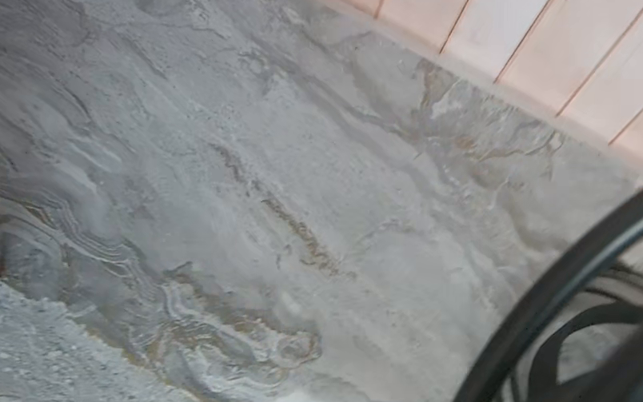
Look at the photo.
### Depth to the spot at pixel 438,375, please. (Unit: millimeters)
Approximately 362mm.

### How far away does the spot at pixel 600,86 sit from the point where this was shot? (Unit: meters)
Approximately 0.52m.

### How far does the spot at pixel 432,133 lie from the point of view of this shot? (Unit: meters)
Approximately 0.47m.

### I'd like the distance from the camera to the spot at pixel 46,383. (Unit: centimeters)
Approximately 32cm.

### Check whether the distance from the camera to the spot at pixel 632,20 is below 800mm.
Yes.

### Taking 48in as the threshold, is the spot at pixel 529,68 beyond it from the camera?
No.

